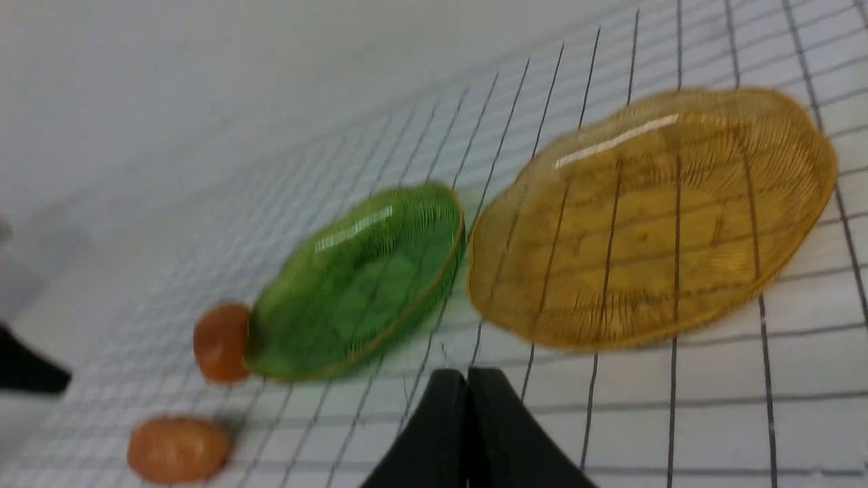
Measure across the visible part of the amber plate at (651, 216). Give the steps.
Physical span ~ 23.4 cm
Edge pixels: (475, 309), (825, 136)
Span in the image = sqrt((825 - 475)**2 + (309 - 136)**2) = 390 px
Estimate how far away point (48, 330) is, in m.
1.055
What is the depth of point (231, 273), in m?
0.793
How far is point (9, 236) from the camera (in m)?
1.342
